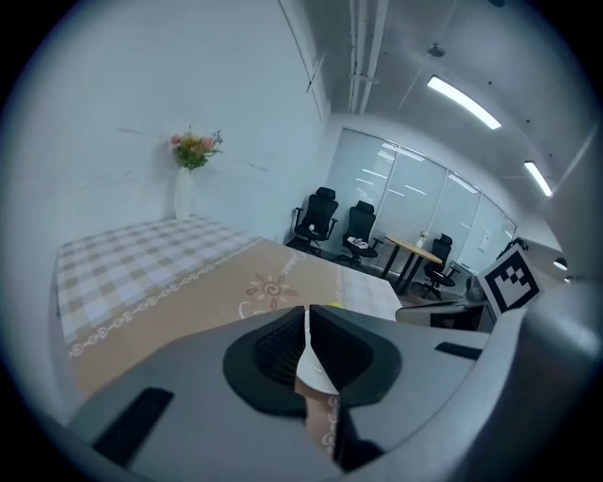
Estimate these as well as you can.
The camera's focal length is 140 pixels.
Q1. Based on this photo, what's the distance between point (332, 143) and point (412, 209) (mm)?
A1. 1911 mm.

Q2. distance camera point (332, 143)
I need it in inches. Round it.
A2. 89 in.

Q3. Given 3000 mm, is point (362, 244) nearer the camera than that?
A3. Yes.

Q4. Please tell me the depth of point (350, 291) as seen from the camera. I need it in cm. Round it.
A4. 37 cm.

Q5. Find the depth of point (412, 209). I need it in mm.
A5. 2242 mm.

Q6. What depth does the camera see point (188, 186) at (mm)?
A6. 452 mm.

